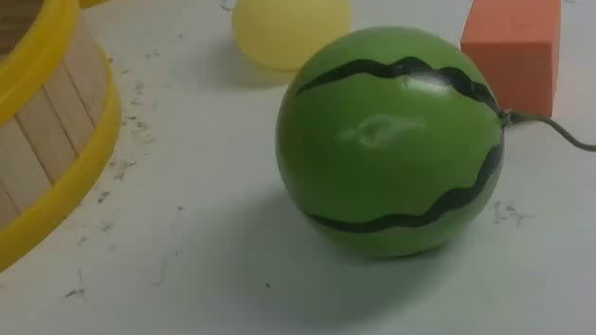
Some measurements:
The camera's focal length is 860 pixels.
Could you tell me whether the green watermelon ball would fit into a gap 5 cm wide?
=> no
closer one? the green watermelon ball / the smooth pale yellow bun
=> the green watermelon ball
